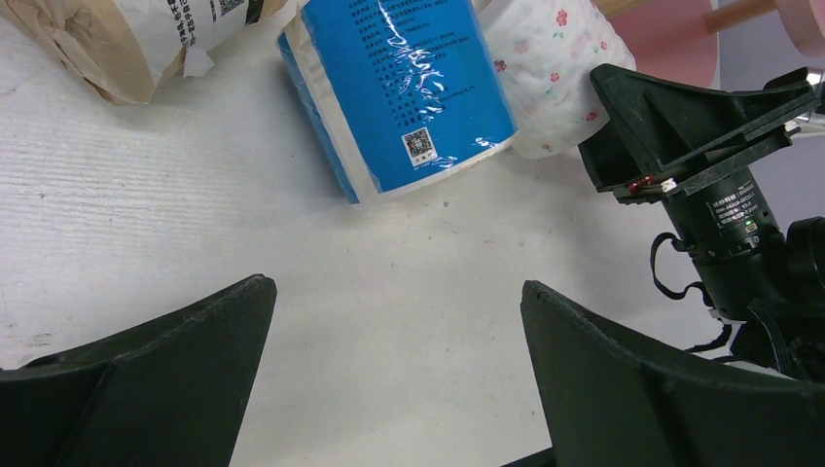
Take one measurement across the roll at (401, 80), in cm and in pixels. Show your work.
Physical span ≈ 9.9 cm
Edges: (310, 115), (486, 48)
Apparent span = √((486 − 310)² + (115 − 48)²) = 188 px
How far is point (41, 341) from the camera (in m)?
0.195
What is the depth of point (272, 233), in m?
0.259
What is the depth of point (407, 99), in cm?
19.9
